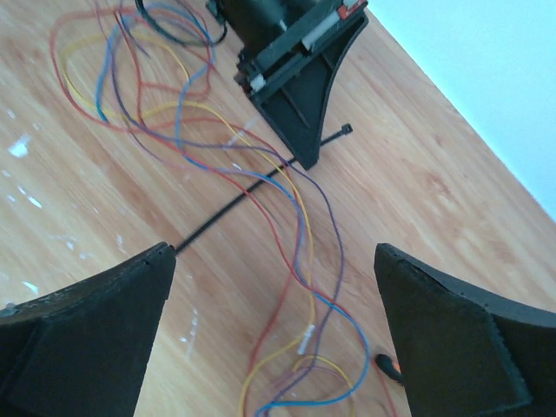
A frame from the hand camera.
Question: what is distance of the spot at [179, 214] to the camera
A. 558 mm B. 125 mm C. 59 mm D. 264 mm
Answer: D

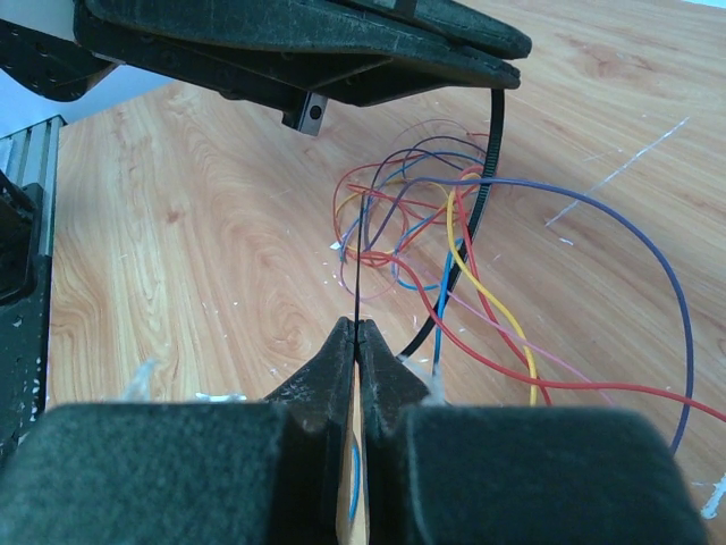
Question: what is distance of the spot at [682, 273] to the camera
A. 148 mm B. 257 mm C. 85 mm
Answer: B

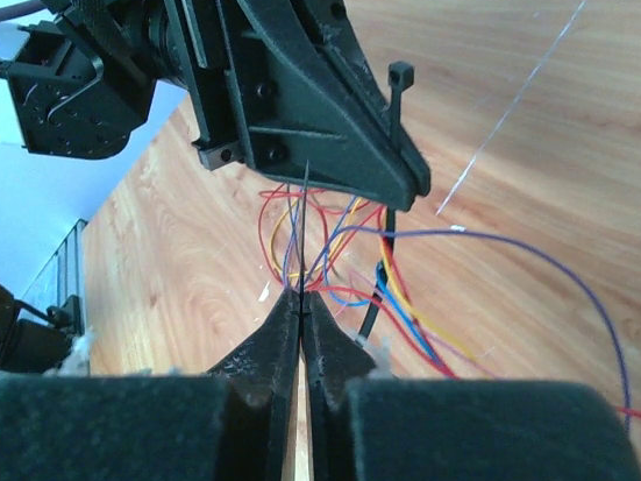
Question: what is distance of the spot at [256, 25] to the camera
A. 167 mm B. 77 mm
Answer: A

